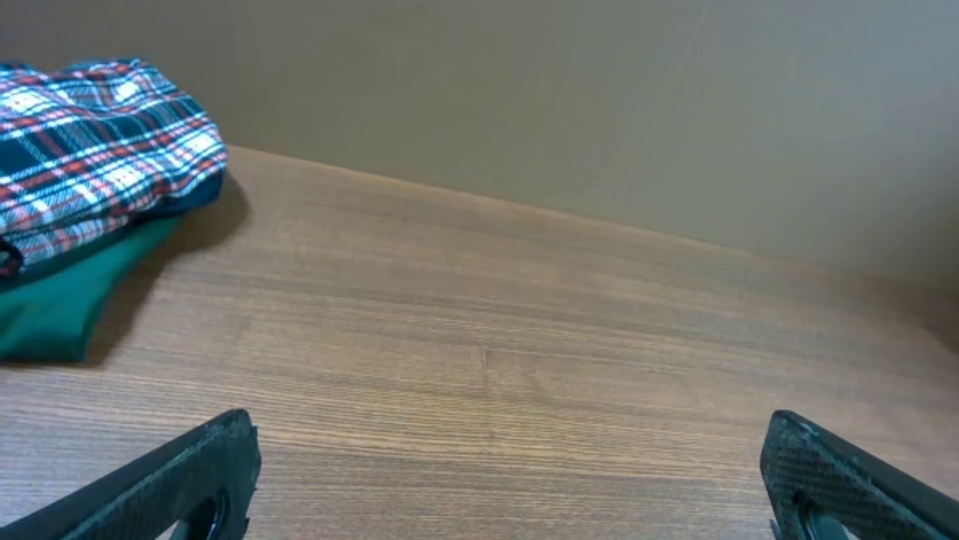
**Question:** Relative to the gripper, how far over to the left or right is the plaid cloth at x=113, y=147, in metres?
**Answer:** left by 0.277

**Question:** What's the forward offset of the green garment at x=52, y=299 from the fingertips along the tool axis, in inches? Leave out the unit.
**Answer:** 6.8

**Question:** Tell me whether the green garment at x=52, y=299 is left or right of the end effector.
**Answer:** left

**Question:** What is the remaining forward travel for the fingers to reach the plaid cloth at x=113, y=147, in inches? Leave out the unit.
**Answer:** 11.0

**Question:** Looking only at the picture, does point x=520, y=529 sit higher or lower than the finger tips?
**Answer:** lower

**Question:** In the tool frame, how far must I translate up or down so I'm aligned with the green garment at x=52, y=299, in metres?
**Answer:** down by 0.077

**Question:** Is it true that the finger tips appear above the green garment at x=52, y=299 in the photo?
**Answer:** no

